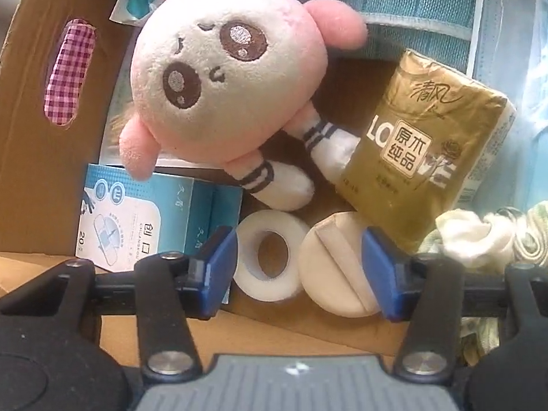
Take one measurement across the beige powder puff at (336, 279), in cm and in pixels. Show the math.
Physical span ≈ 4.9 cm
Edges: (328, 216), (342, 316)
Span in pixels = √((342 - 328)² + (316 - 216)²) = 101 px
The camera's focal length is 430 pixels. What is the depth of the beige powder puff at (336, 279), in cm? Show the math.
Distance = focal length · physical span / span in pixels = 430 · 4.9 / 101 = 20.9 cm
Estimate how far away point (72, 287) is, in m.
0.09
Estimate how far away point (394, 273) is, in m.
0.11
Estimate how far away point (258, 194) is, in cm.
22.2
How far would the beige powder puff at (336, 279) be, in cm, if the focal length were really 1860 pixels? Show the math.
Distance = focal length · physical span / span in pixels = 1860 · 4.9 / 101 = 90.2 cm
